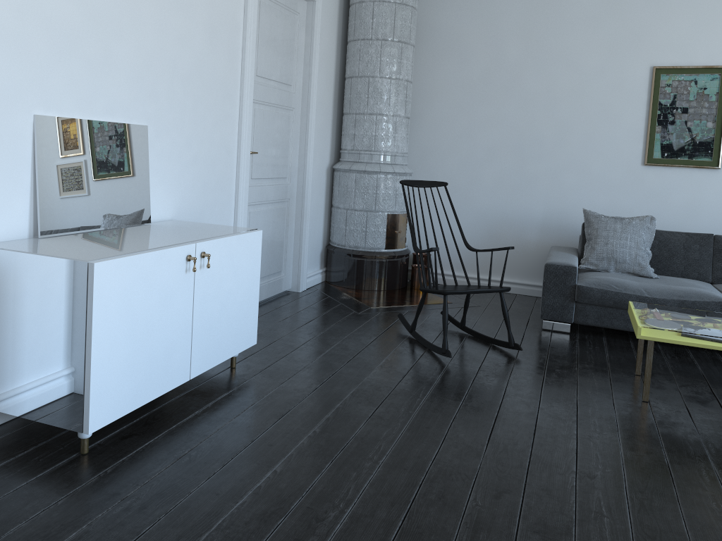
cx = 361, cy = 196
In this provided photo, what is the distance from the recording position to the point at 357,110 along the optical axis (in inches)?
210

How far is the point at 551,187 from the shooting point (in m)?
5.43

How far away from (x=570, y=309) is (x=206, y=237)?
5.13m

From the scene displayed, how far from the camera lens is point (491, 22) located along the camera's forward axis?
5.53 m

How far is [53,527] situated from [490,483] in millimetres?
1440

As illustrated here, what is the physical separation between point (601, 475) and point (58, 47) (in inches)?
109

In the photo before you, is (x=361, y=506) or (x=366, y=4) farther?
(x=366, y=4)

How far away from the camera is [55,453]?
2.27 metres

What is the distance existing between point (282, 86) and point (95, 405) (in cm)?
297

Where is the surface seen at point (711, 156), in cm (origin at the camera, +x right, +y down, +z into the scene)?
(282, -32, 500)

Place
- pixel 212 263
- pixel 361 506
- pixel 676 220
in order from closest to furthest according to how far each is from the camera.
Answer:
pixel 361 506 < pixel 212 263 < pixel 676 220

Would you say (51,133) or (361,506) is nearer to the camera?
(361,506)

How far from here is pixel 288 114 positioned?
4828 millimetres

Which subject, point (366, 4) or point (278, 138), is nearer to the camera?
point (278, 138)

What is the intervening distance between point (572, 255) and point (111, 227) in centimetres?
335

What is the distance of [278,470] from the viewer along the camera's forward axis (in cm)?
225

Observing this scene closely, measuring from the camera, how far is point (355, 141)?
5.36 meters

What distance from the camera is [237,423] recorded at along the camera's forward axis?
2608 millimetres

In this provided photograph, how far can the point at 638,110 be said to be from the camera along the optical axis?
203 inches

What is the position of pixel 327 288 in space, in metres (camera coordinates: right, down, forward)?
(-0.29, 0.79, 5.31)

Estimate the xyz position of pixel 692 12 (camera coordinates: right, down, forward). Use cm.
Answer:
(267, -149, 500)

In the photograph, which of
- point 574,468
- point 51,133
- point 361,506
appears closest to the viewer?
point 361,506

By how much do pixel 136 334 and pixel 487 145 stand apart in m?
3.92
